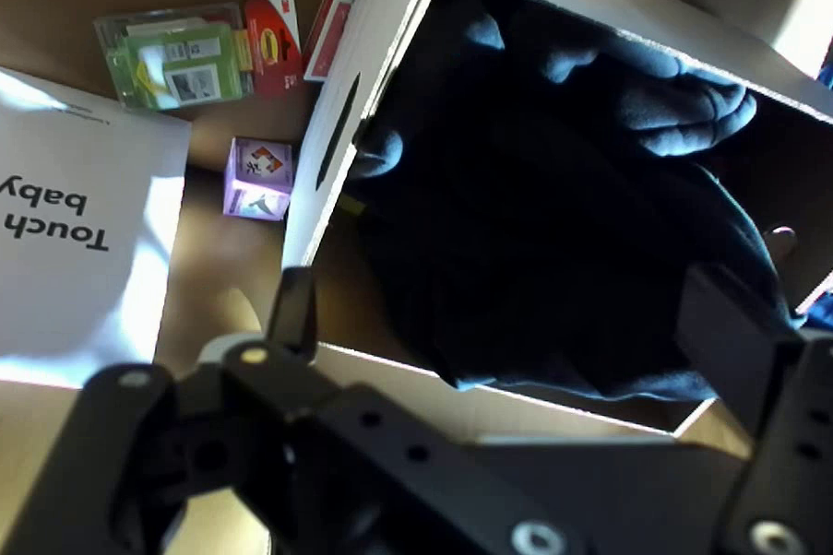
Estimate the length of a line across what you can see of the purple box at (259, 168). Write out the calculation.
Actual size ≈ 8.2 cm
Opposite edges: (254, 218), (263, 141)
Apparent size = √((263 - 254)² + (218 - 141)²) = 78 px
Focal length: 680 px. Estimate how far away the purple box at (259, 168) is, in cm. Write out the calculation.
Depth = focal length · actual size / apparent size = 680 · 8.2 / 78 = 71.5 cm
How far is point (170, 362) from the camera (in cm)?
53.8
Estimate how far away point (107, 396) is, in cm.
10.2
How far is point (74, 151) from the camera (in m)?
0.60
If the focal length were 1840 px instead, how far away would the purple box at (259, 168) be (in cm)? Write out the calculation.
Depth = focal length · actual size / apparent size = 1840 · 8.2 / 78 = 193.4 cm
